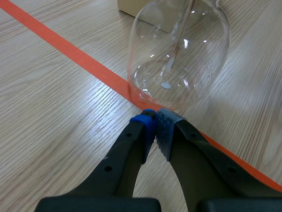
<question>Looking at this photo, what's the depth of point (x=85, y=36) (inches)? Answer in a sentence.</question>
<answer>From the lens, point (x=85, y=36) is about 9.4 in away.</answer>
<question>What's the depth to point (x=251, y=143) (inches)? Answer in a sentence.</question>
<answer>The image puts point (x=251, y=143) at a depth of 7.0 in.</answer>
<question>the depth at point (x=138, y=130) (inches)? Answer in a sentence.</question>
<answer>The distance between the lens and point (x=138, y=130) is 3.8 in.</answer>
